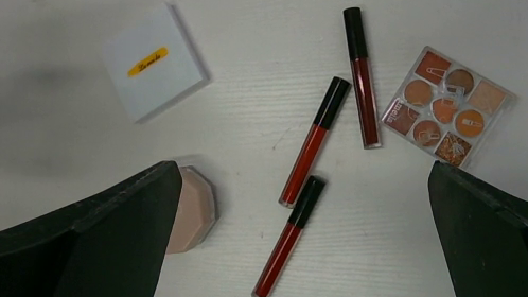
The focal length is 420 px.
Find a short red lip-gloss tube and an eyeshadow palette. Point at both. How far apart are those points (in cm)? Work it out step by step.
Short red lip-gloss tube: pixel (313, 188), depth ≈ 30.6 cm
Eyeshadow palette: pixel (445, 107), depth ≈ 29.0 cm
Difference in the image plane ≈ 10.9 cm
Depth difference = 30.6 − 29.0 = 1.6 cm
Straight-line distance = √(difference in the image plane² + depth difference²) = √(10.9² + 1.6²) = 11.0 cm
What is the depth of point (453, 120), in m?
0.289
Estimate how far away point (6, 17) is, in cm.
39.2
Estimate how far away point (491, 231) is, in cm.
9.8
